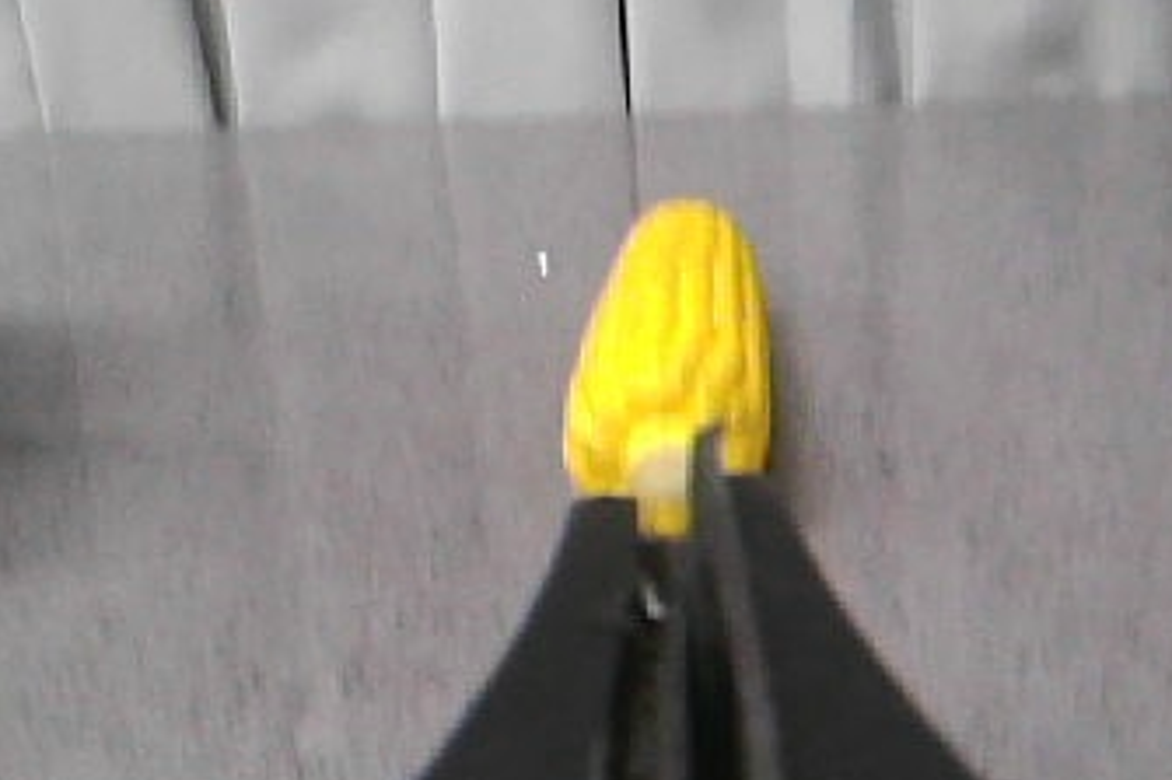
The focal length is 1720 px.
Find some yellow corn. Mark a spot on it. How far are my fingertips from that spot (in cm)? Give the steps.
Where the fingertips would meet: at (690, 621), depth ≈ 11.7 cm
Yellow corn: at (669, 372), depth ≈ 40.3 cm
Ahead = object depth - fingertip depth = 40.3 - 11.7 = 28.6 cm
Right of the fingertips ≈ 0.3 cm
Down from the fingertips ≈ 2.1 cm
Total distance = √(ahead² + right² + down²) = √(28.6² + 0.3² + 2.1²) = 28.7 cm
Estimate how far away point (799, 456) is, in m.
0.453
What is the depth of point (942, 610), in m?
0.378
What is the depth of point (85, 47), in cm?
81.8
